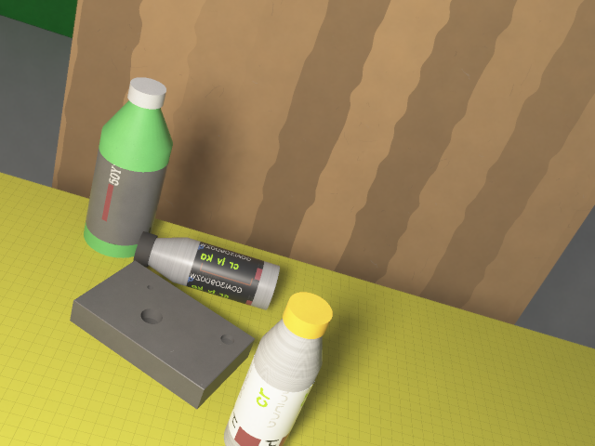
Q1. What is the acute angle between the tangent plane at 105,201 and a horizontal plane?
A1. ~90 degrees

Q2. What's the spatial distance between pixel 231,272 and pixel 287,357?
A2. ~18cm

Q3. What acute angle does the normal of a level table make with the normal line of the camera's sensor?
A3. ~57 degrees

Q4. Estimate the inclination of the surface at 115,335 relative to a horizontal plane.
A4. ~89 degrees

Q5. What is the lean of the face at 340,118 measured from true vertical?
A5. ~0 degrees

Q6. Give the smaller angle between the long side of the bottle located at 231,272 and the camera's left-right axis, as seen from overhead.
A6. ~5 degrees

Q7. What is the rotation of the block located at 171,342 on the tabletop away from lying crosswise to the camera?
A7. ~29 degrees

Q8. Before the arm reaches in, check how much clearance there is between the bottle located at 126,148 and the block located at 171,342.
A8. ~3cm

